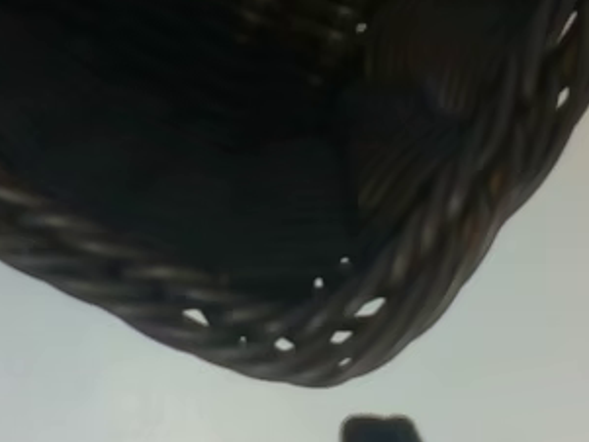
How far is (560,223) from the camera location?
0.238m

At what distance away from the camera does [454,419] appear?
24.8cm

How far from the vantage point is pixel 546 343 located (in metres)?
0.243

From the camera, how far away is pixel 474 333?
0.799ft

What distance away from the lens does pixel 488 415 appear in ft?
0.811

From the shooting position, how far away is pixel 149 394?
25.0 centimetres

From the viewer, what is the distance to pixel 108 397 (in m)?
0.250

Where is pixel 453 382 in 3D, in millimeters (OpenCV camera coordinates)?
(38, 39, 247)

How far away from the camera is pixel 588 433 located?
246 millimetres

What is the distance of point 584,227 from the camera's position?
0.237 meters
